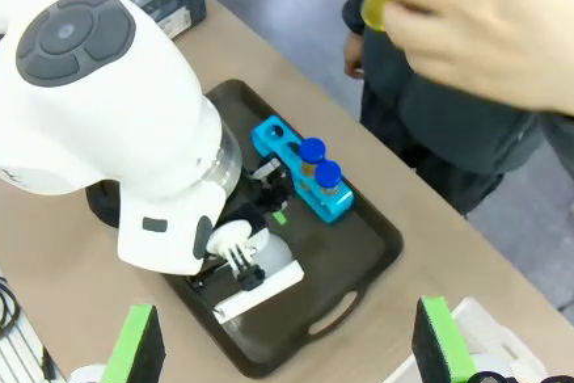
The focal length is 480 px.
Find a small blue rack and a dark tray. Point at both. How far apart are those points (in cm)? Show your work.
Small blue rack: pixel (273, 135), depth ~ 70.2 cm
Dark tray: pixel (346, 253), depth ~ 66.1 cm
Offset across the image ~ 19.8 cm
Depth offset = 70.2 - 66.1 = 4.1 cm
Distance = sqrt(offset across the image**2 + depth offset**2) = sqrt(19.8**2 + 4.1**2) = 20.2 cm
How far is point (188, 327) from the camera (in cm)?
63.1
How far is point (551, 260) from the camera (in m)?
1.512
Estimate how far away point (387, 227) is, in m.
0.646
